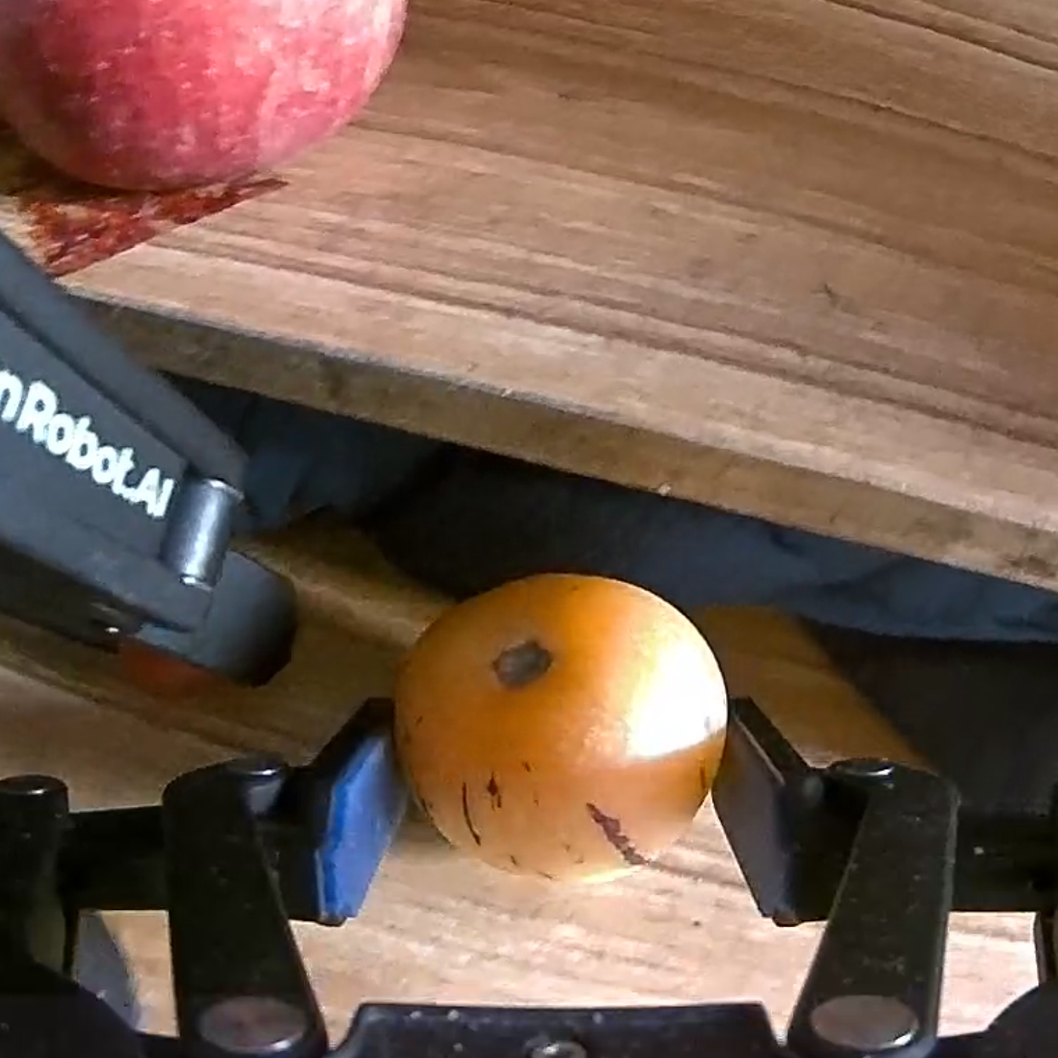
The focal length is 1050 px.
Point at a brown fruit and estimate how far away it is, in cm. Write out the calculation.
Pixel: (559, 710)
Opposite edges: (396, 727), (724, 727)
Size in pixels = 724 - 396 = 328 px
Actual size: about 4.1 cm
Distance from the camera = focal length * actual size / size in pixels = 1050 * 4.1 / 328 = 13.1 cm
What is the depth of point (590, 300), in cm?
14.7
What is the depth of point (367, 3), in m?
0.137
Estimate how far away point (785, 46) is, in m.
0.192
